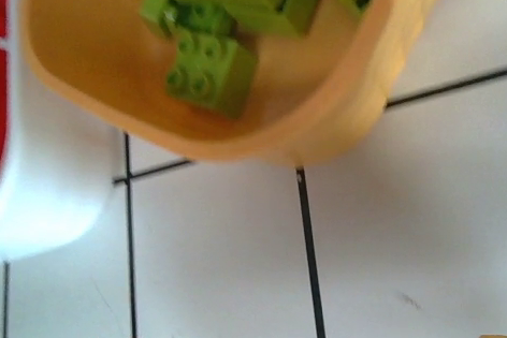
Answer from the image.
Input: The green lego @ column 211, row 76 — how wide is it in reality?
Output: 3.6 cm
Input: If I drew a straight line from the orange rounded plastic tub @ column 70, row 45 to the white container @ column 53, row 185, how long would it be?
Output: 6.3 cm
